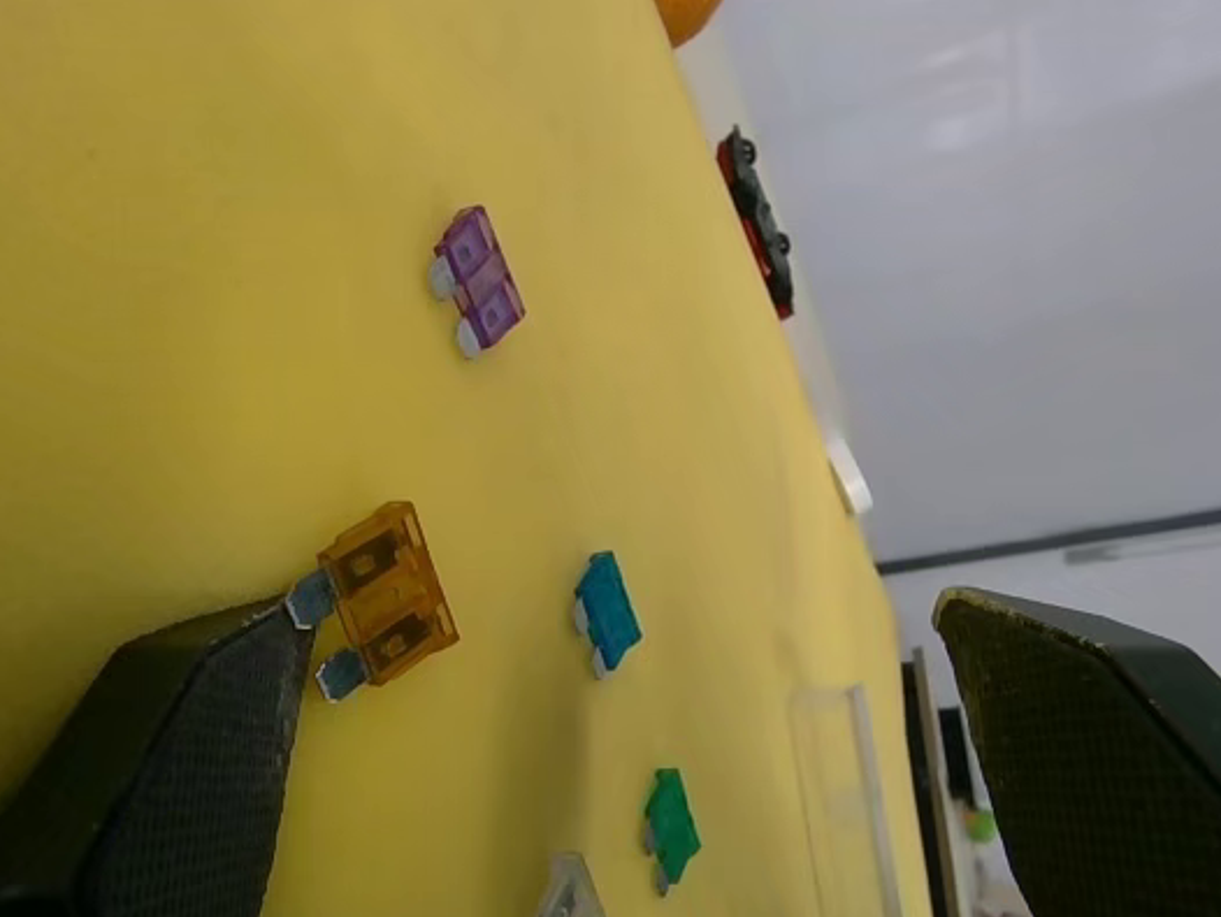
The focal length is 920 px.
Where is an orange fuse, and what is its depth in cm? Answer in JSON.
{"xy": [388, 593], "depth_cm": 10.2}
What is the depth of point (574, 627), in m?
0.160
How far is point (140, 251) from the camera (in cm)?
8.5
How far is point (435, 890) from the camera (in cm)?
10.7
